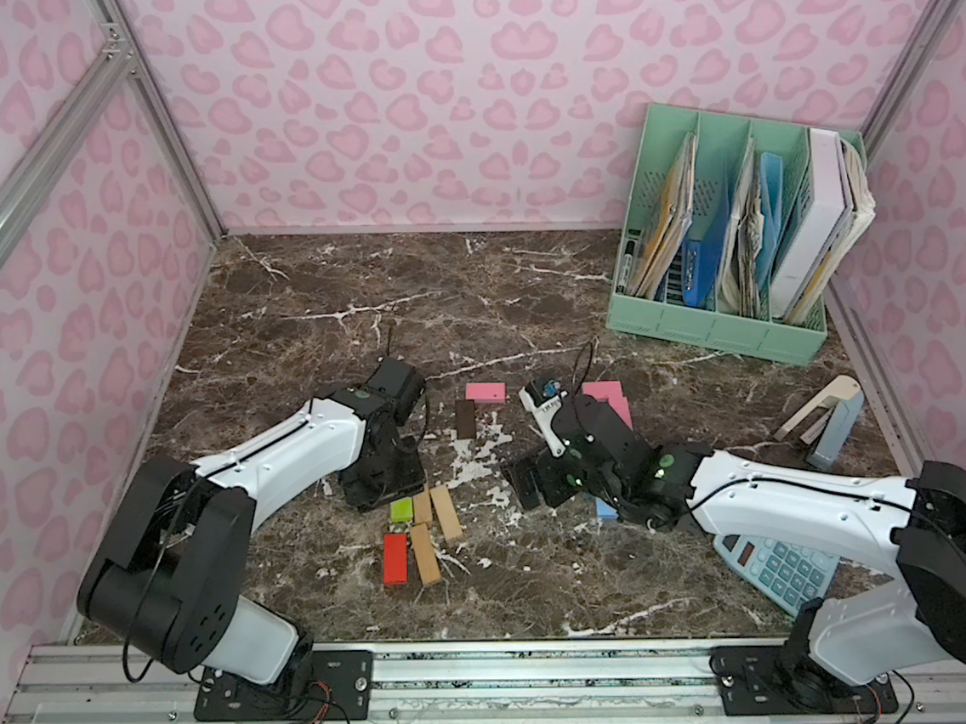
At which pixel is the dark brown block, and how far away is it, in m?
(466, 410), 0.974 m
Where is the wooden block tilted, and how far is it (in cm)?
(448, 517), 87.2 cm
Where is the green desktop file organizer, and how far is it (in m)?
(730, 229), 0.933 m
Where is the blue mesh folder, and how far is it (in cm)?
(700, 255), 117.5 cm
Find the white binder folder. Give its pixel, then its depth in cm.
(825, 212), 89.8 cm
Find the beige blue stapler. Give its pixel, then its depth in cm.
(841, 398), 95.6 cm
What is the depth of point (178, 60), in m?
1.007
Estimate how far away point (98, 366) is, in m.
0.931
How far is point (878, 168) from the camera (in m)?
1.116
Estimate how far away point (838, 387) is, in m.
0.971
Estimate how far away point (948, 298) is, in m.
0.957
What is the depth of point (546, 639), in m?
0.786
